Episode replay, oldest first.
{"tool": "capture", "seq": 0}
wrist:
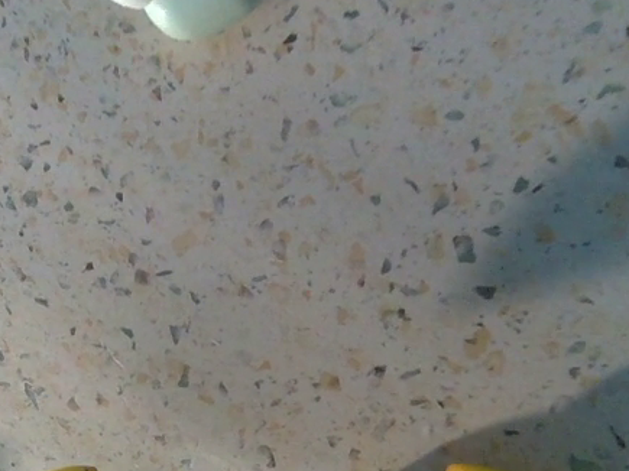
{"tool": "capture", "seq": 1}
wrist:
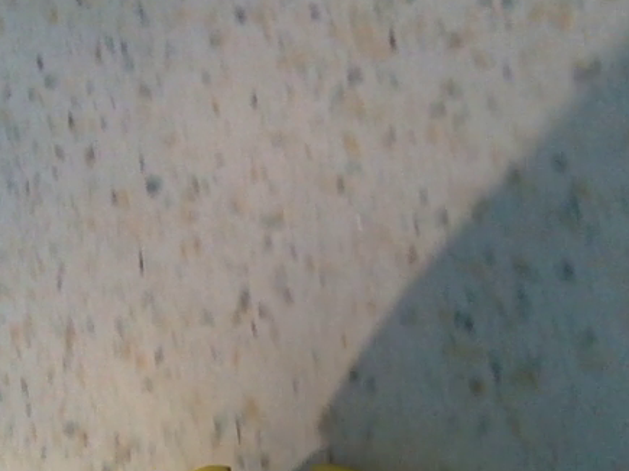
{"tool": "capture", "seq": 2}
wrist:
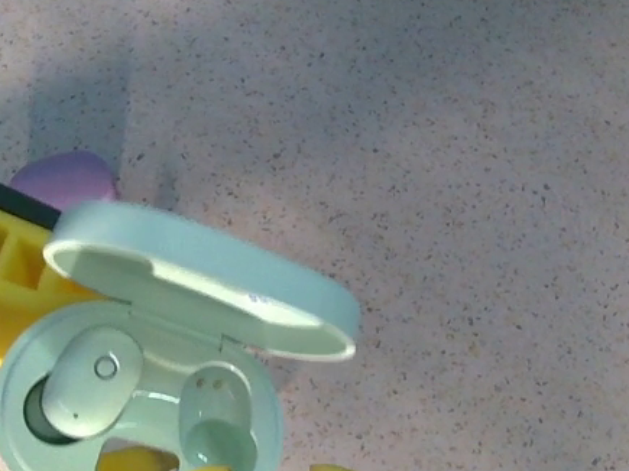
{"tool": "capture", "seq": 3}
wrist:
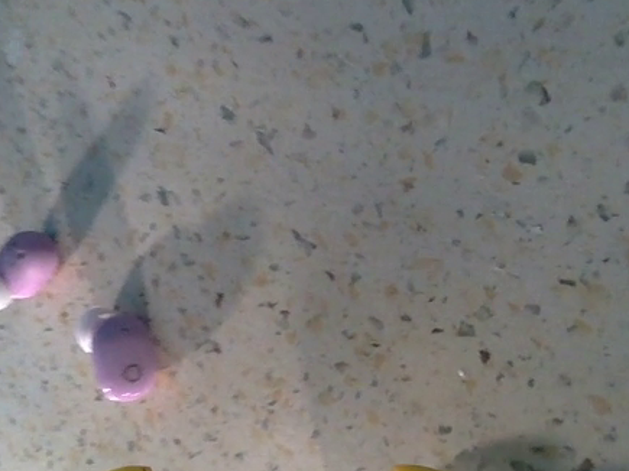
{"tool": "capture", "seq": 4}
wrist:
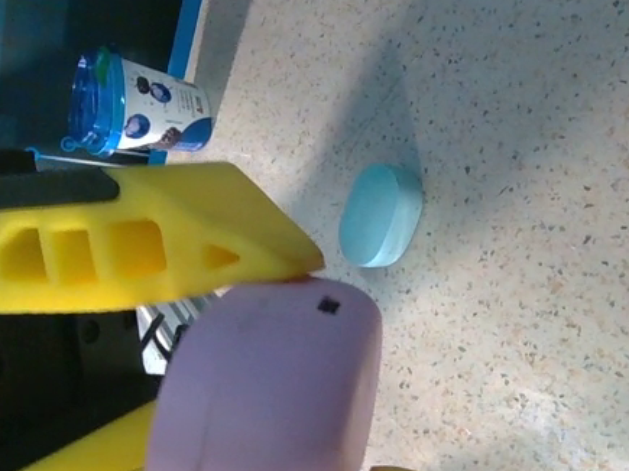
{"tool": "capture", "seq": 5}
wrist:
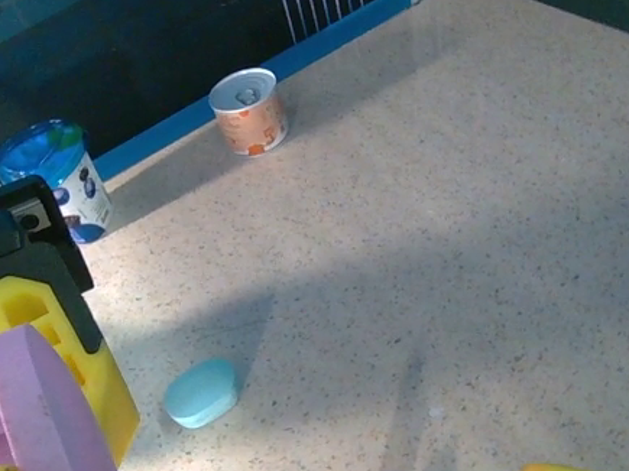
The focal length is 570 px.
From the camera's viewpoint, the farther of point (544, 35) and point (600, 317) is point (544, 35).
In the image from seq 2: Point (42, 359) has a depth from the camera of 10 centimeters.
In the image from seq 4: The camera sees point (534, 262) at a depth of 27 centimeters.
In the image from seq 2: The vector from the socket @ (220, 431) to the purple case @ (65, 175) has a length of 25 centimeters.
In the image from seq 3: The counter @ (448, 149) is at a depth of 11 centimeters.
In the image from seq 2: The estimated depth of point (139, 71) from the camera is 38 centimeters.
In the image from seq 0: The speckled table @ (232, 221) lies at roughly 10 centimeters from the camera.
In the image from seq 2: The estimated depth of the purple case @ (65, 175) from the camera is 31 centimeters.
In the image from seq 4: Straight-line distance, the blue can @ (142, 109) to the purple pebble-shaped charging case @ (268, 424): 46 centimeters.
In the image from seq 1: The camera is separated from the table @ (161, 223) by 10 centimeters.
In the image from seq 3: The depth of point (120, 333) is 13 centimeters.
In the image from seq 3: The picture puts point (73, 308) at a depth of 16 centimeters.
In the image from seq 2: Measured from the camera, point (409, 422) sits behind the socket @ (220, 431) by 19 centimeters.
